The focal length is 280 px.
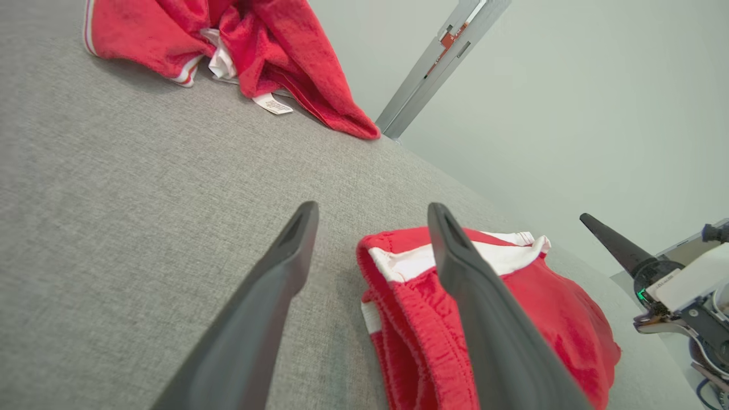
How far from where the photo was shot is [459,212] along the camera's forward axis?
0.332m

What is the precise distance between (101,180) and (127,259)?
0.049m

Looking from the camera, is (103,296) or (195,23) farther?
(195,23)

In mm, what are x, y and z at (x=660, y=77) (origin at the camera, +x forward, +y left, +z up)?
(556, -628, 253)

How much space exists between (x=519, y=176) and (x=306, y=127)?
66.0 centimetres

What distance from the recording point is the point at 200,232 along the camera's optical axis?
150 millimetres

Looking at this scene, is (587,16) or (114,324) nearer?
(114,324)

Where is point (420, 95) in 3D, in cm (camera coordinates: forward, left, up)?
(63.0, -12.5, 22.9)

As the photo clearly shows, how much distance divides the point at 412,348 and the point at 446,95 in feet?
1.954

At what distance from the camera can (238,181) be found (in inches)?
7.24

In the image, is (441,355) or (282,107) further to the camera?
(282,107)

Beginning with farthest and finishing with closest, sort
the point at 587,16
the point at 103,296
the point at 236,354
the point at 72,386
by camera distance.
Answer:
the point at 587,16, the point at 103,296, the point at 72,386, the point at 236,354

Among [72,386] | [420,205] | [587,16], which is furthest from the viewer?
[587,16]

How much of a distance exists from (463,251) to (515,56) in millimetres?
632

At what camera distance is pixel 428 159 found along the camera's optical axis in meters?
0.730

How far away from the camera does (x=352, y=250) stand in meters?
0.198

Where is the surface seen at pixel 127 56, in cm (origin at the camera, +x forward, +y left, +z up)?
(17.5, 15.6, 9.1)

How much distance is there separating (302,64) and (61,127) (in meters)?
0.175

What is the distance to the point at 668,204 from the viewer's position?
0.746m

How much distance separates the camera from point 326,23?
0.552 meters

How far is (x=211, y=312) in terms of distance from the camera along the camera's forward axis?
0.130m

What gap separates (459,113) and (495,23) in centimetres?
18.7

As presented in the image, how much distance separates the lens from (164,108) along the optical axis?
0.627 ft
